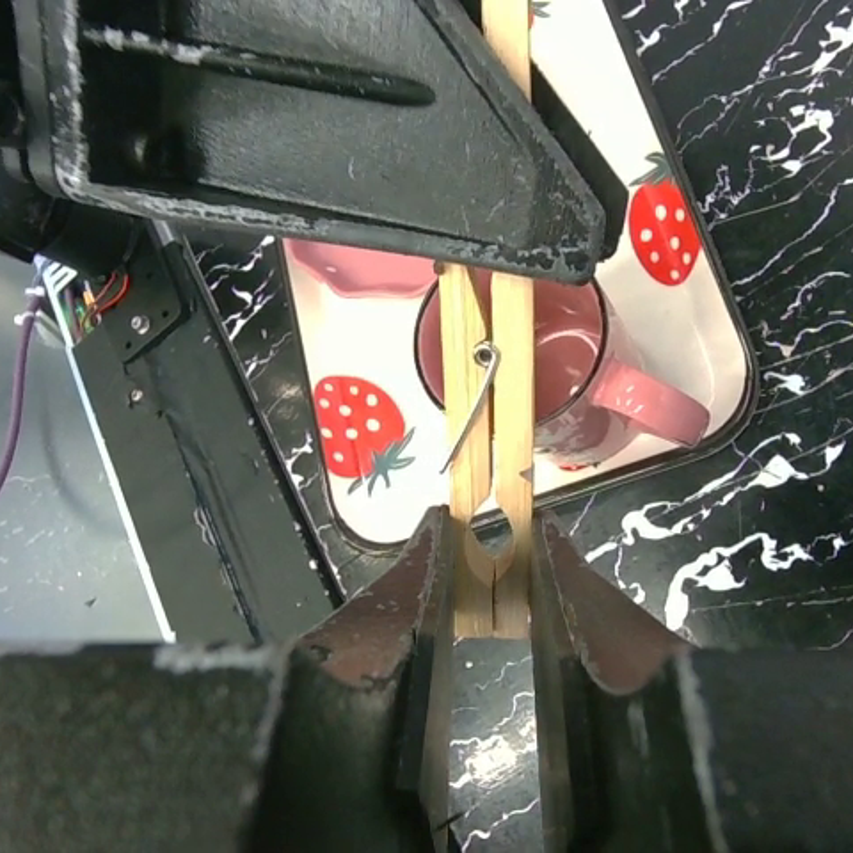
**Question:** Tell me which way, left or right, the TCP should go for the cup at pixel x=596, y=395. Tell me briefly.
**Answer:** Right, no doubt.

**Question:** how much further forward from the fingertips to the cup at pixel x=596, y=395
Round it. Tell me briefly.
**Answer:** Roughly 0.11 meters ahead of the tips.

